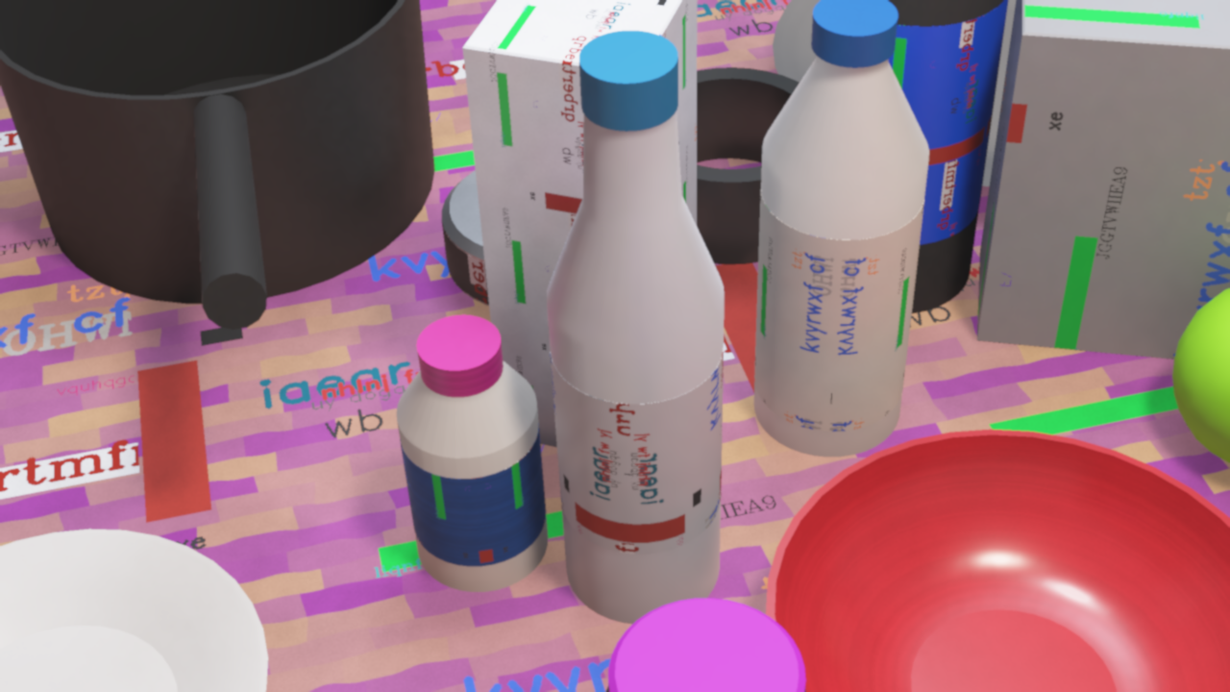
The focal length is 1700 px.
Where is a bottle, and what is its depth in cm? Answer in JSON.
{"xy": [839, 240], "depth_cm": 63.1}
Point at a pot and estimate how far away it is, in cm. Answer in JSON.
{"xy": [299, 126], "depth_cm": 74.2}
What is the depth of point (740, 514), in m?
0.683
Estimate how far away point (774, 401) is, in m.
0.701
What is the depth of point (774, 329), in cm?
67.7
